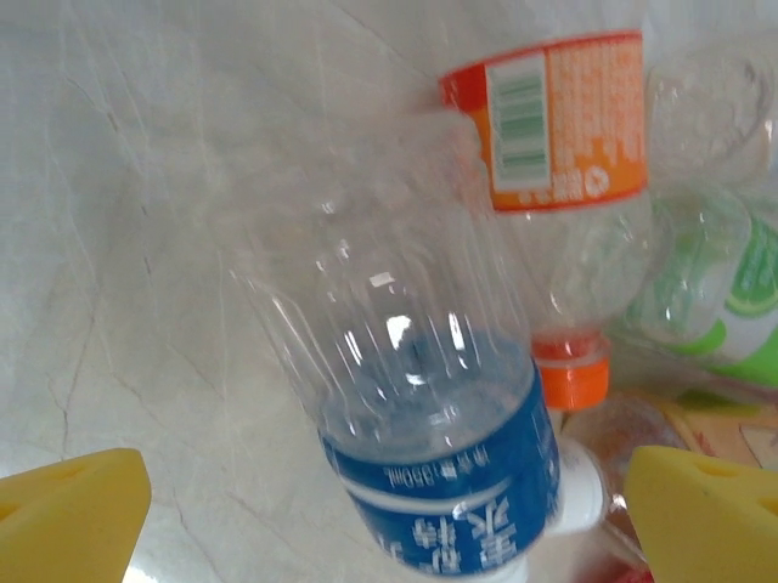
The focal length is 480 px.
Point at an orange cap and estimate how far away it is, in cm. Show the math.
Pixel: (574, 364)
Opposite edges: (569, 338), (580, 408)
Apparent span = sqrt((580 - 569)**2 + (408 - 338)**2) = 71 px
True span ~ 2.5 cm
Distance = focal length * true span / apparent span = 480 * 2.5 / 71 = 16.9 cm
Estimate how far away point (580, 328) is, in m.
0.148
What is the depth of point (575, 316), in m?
0.142
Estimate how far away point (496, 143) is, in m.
0.128
